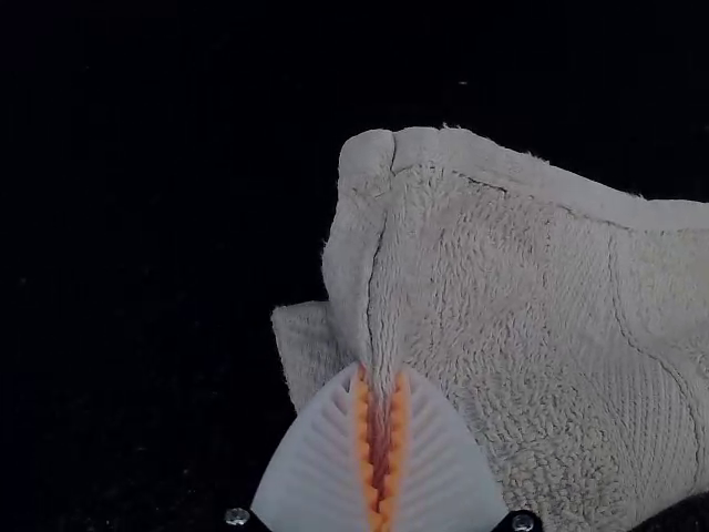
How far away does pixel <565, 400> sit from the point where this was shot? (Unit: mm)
The camera is 143 millimetres from pixel <565, 400>.
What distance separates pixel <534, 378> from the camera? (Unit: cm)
14.5 centimetres.
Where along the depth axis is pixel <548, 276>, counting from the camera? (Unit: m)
0.156 metres or so.
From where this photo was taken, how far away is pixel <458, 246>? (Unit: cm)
Roughly 15.3 centimetres.
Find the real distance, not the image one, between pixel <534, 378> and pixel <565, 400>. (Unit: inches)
It comes to 0.4 inches.
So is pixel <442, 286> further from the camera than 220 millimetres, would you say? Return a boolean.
False
